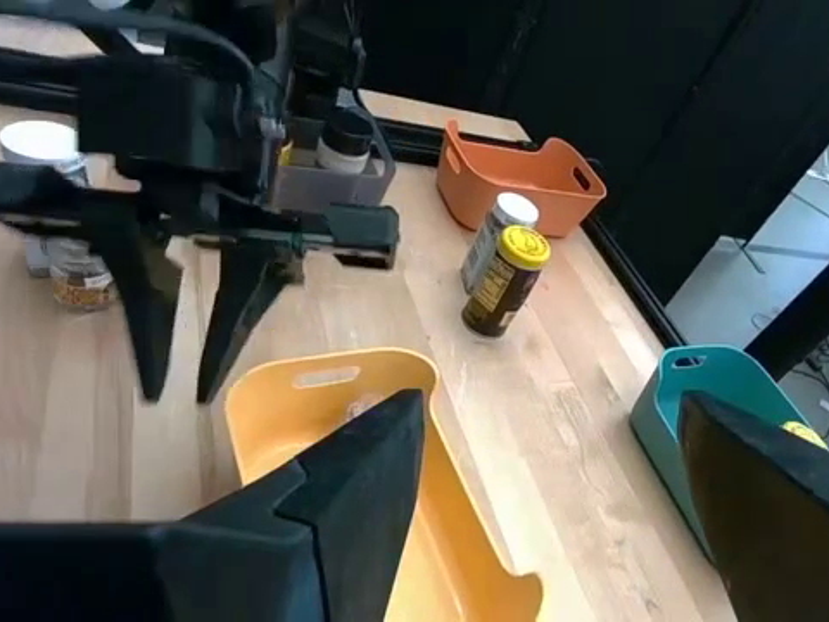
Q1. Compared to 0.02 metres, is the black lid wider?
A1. Yes.

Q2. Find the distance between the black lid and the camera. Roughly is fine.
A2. 0.51 metres.

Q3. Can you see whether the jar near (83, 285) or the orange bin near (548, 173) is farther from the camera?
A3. The orange bin.

